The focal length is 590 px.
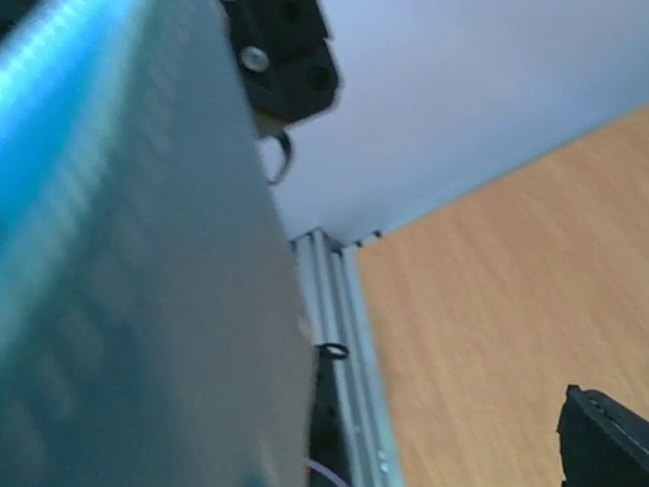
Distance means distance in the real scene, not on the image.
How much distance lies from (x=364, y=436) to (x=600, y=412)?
53.9cm

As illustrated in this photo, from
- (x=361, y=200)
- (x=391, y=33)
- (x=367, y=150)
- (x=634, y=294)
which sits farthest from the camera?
(x=361, y=200)

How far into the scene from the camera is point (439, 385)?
0.58 meters

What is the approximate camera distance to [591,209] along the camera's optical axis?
0.63 metres

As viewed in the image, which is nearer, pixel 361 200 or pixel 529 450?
pixel 529 450

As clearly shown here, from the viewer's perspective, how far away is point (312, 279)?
78.8 cm

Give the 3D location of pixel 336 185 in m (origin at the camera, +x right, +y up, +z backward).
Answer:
(0.017, 0.081, -0.808)

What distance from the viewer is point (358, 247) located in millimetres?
807

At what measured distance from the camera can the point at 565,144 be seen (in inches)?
29.82

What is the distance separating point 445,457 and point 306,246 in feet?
1.26

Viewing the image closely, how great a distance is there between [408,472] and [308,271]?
12.86 inches

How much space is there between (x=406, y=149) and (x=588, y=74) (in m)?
0.25

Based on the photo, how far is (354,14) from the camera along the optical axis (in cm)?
65.5

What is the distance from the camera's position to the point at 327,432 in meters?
0.60

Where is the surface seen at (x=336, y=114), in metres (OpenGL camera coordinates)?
(0.015, 0.163, -0.737)

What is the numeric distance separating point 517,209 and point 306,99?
0.54 meters

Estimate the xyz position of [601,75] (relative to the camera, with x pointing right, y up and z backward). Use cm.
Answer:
(35.6, 21.5, -73.0)

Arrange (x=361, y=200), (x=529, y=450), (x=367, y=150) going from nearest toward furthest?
(x=529, y=450), (x=367, y=150), (x=361, y=200)

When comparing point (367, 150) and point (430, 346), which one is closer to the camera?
point (430, 346)

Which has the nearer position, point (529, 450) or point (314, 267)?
point (529, 450)

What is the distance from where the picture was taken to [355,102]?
0.73 m

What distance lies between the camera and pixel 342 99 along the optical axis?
725mm

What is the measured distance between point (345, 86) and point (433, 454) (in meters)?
0.43
